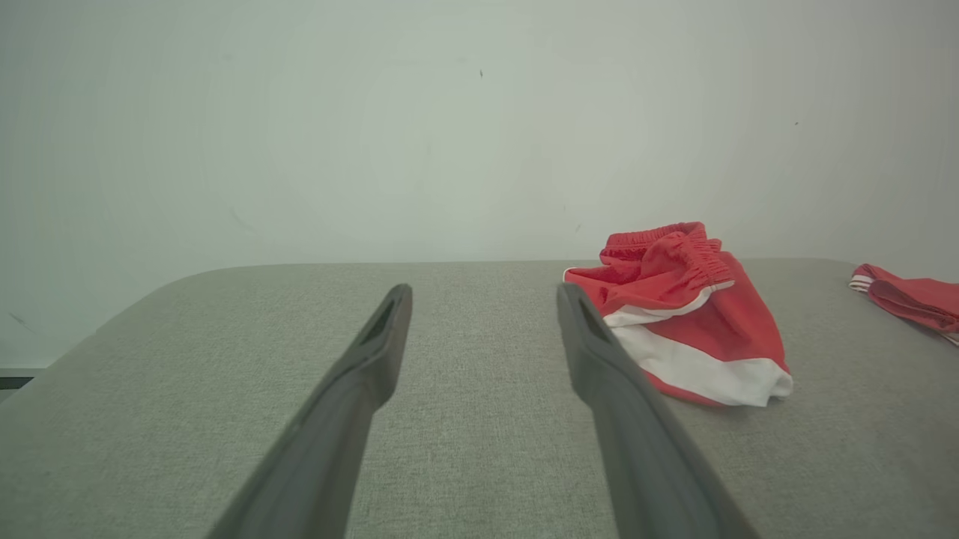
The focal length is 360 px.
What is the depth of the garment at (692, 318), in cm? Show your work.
Physical size: about 19.2 cm
Edges: (619, 233), (766, 404)
Size in pixels = sqrt((766 - 619)^2 + (404 - 233)^2) = 225 px
Depth = focal length * physical size / size in pixels = 360 * 19.2 / 225 = 30.7 cm
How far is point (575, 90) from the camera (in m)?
0.565
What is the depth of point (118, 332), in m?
0.348
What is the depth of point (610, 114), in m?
0.585
